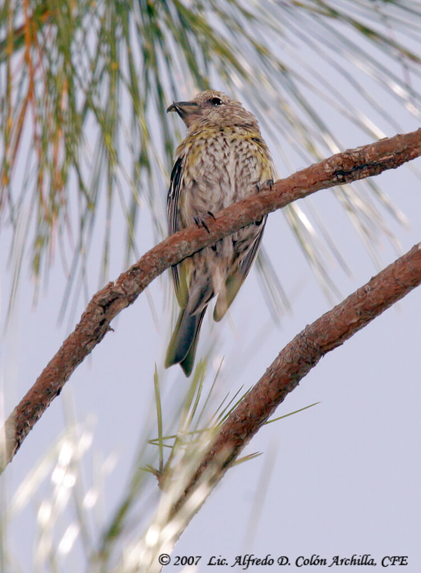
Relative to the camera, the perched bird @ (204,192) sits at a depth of 54.7 cm.
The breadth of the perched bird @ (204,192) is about 4.8 cm.
